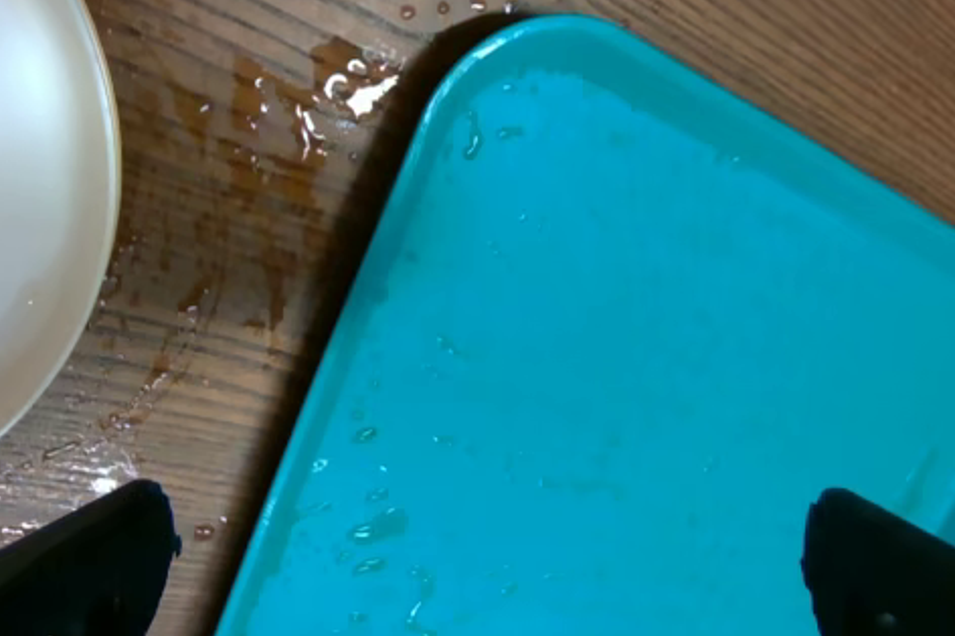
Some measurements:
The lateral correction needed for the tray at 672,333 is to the right.
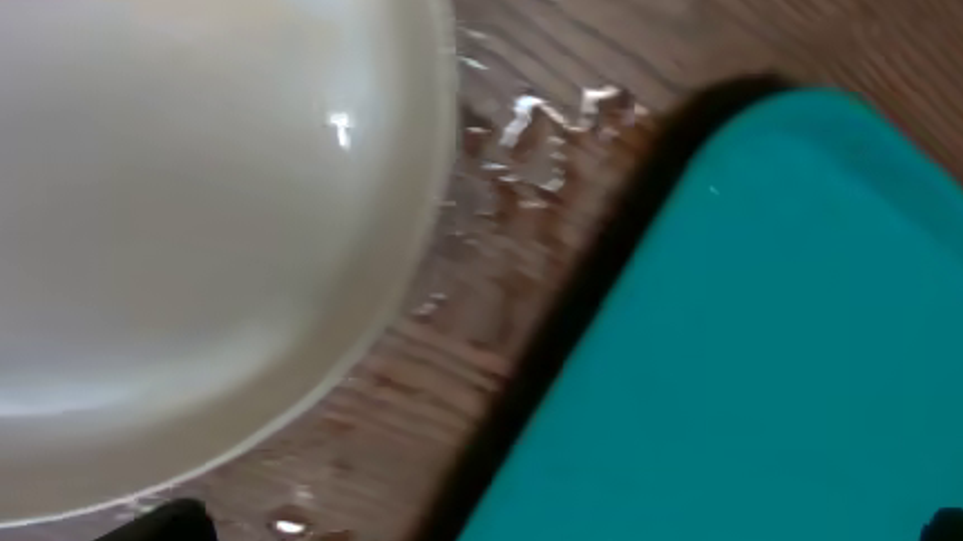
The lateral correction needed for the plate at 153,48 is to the left.
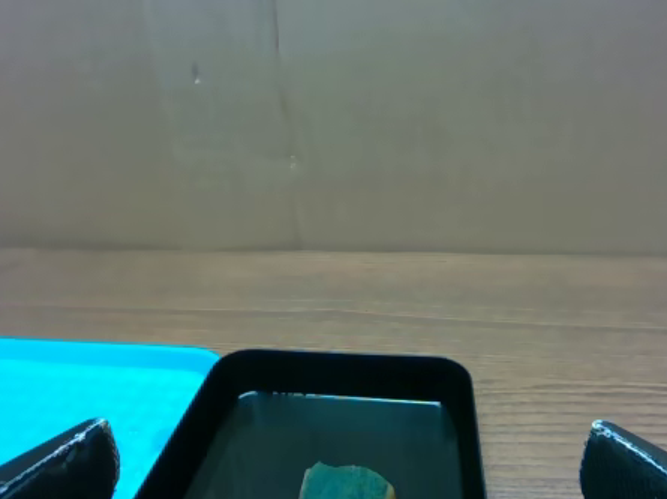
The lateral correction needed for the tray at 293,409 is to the left.
